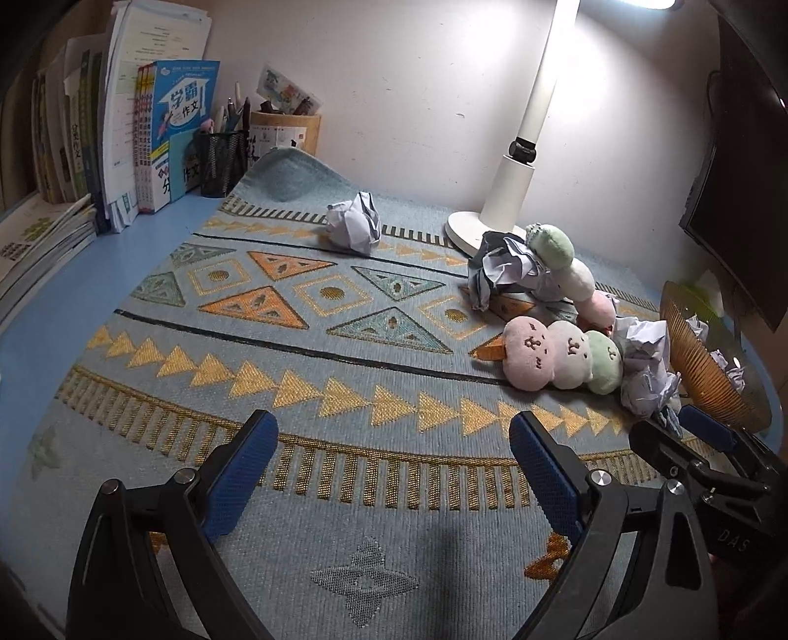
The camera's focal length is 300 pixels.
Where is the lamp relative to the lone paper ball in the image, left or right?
right

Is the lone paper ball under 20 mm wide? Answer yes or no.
No.

